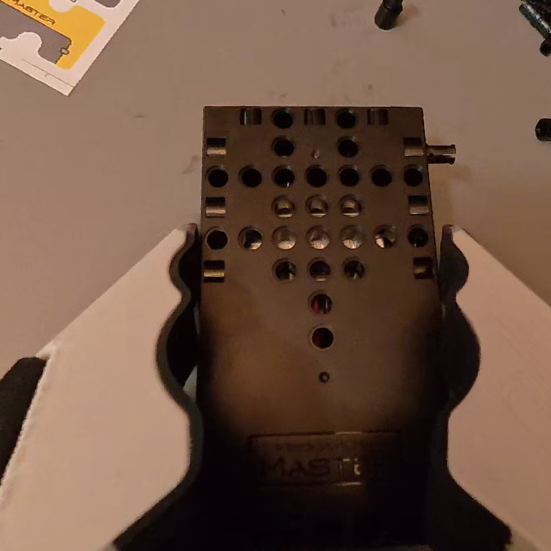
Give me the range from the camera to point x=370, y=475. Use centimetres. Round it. 11 centimetres
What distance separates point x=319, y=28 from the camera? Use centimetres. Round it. 19 centimetres
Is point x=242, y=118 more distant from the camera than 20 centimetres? No
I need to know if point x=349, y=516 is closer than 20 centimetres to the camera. Yes
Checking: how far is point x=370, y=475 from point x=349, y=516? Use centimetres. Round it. 1 centimetre
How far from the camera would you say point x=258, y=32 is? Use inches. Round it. 7 inches
